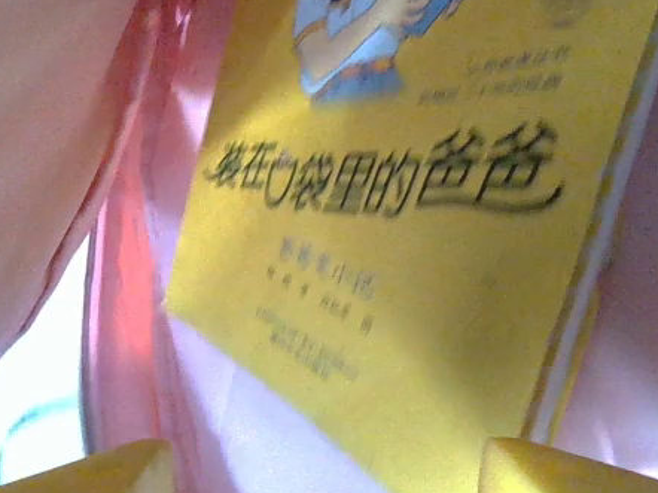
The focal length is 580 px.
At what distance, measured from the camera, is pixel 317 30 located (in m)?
0.166

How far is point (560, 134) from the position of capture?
111 millimetres

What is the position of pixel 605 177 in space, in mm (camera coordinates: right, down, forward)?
(49, -12, 105)

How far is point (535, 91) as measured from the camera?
4.56 inches

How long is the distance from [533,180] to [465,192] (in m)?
0.015

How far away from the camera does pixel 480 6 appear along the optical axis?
0.127m

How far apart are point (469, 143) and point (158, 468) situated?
0.286 ft

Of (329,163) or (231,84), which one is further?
(231,84)

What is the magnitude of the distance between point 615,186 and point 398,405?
6.3 cm

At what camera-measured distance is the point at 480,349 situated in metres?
0.117

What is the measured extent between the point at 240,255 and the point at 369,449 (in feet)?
0.242

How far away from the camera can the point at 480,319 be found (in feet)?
0.387

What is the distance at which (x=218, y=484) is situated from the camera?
24.9 cm

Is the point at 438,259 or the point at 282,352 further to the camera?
the point at 282,352

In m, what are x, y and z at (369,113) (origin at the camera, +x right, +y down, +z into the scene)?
(0.010, -0.033, 0.146)

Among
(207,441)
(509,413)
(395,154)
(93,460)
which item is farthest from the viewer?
(207,441)

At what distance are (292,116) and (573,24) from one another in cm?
8.1

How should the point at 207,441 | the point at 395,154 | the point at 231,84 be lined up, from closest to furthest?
the point at 395,154 → the point at 231,84 → the point at 207,441

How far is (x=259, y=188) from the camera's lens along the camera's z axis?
17.7cm

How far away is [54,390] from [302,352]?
0.927 feet

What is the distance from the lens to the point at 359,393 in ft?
0.450

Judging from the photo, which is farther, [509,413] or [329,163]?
[329,163]

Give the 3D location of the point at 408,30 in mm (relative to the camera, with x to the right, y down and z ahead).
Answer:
(19, -52, 141)
